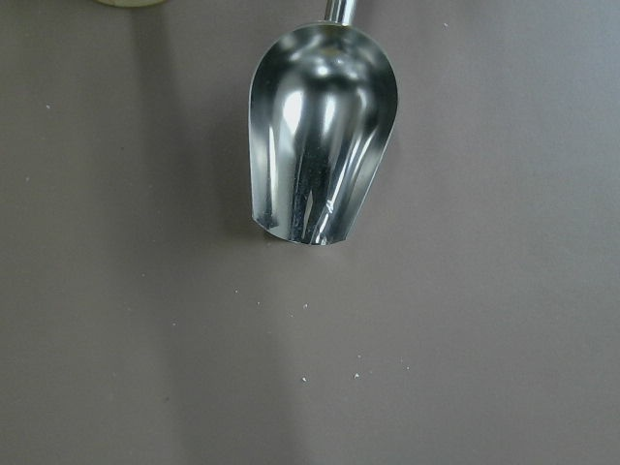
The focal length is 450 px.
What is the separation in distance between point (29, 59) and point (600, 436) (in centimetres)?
51.3

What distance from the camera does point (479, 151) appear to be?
0.325 m

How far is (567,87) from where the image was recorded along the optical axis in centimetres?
32.0

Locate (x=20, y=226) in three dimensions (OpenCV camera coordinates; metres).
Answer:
(-0.224, -0.004, 0.344)

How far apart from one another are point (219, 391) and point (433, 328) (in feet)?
0.554

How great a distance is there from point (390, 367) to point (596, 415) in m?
0.155

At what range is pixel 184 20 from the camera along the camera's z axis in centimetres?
33.1

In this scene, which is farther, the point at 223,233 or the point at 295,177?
the point at 223,233

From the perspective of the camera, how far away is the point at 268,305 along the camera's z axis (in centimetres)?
33.8

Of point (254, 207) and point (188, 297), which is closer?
point (254, 207)

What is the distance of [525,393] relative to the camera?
1.086ft

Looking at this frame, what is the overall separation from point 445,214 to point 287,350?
0.155 m

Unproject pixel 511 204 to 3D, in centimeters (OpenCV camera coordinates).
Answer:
(14.6, -1.9, 32.6)

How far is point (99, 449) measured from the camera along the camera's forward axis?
34.9cm

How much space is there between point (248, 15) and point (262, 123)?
9.1 centimetres

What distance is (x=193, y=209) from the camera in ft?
1.107

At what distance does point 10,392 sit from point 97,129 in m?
0.218

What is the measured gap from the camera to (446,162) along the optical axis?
0.327 metres

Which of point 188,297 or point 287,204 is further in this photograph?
point 188,297

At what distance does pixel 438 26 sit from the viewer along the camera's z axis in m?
0.323

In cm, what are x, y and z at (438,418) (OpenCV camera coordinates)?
(9.5, 14.1, 33.5)
